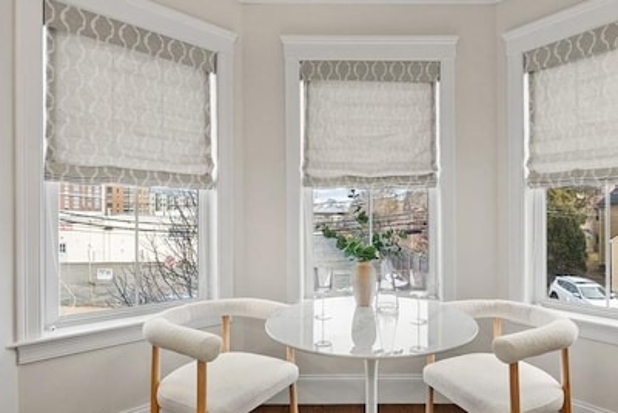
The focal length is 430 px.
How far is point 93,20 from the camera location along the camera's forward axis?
7.50 feet

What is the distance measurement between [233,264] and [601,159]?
2149 millimetres

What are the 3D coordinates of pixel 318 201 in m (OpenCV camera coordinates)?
(0.08, -0.03, 2.74)

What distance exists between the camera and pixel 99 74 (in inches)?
91.6

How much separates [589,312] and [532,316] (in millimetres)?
451

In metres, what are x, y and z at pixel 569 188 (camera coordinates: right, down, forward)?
(1.50, -0.10, 2.26)

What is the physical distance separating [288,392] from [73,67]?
2.01 meters

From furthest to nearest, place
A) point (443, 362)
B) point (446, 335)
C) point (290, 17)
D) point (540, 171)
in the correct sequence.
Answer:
1. point (290, 17)
2. point (540, 171)
3. point (443, 362)
4. point (446, 335)

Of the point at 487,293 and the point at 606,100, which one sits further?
the point at 487,293

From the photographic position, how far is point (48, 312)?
2240 millimetres

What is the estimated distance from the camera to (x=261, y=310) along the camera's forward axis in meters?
2.34

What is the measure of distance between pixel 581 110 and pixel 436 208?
97 cm

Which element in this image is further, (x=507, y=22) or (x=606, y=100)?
(x=507, y=22)

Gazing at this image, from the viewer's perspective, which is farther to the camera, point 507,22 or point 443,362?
point 507,22

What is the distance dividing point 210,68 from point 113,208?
96 cm

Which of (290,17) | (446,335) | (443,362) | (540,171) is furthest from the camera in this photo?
(290,17)

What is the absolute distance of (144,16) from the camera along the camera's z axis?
244cm

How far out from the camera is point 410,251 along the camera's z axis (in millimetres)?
2660

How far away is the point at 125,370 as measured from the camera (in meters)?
2.34

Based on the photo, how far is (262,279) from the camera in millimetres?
2714

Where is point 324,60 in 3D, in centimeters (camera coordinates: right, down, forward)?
(11, -88, 265)

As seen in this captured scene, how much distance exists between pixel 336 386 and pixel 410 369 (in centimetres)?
47

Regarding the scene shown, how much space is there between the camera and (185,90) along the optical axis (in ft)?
8.48
